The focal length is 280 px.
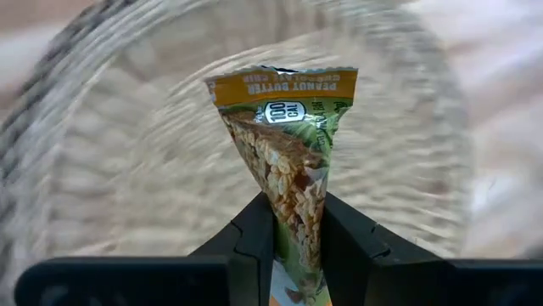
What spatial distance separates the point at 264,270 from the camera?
0.211 feet

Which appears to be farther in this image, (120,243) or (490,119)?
(490,119)

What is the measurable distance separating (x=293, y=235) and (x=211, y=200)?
11.8 cm

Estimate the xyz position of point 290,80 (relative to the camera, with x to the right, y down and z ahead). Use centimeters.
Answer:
(0.5, -2.2, 8.2)

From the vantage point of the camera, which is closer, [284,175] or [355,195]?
[284,175]

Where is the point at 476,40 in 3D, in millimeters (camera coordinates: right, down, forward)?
(201, -114, 269)

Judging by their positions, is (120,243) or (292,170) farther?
(120,243)

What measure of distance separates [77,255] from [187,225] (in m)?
0.068

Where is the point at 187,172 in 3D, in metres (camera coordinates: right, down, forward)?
(-0.057, 0.011, 0.181)

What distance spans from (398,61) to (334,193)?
0.405 ft

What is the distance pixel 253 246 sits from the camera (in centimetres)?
6.2

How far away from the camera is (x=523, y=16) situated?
0.945 feet

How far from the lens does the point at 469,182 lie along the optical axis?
0.959ft

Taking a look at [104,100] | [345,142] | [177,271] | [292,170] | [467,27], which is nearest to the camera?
[177,271]

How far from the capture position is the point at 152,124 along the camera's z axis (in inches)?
6.67

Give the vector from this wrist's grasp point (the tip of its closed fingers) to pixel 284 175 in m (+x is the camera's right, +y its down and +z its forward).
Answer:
(-0.007, -0.013, -0.031)

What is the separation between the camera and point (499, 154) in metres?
0.305

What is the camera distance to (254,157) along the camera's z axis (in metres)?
0.084

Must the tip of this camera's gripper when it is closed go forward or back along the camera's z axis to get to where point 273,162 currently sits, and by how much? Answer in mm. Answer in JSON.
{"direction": "back", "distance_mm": 30}

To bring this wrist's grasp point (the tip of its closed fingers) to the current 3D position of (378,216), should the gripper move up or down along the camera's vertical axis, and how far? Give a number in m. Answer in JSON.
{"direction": "down", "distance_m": 0.036}

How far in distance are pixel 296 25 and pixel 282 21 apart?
0.011 m

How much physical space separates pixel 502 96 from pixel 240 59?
0.292m

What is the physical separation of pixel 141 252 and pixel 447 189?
0.279 metres

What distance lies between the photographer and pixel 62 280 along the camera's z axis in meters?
0.033

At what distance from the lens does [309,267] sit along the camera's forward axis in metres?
0.086

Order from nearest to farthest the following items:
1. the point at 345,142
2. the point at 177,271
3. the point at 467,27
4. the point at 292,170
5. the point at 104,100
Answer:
the point at 177,271 < the point at 292,170 < the point at 104,100 < the point at 345,142 < the point at 467,27

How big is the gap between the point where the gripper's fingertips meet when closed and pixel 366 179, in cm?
14.4
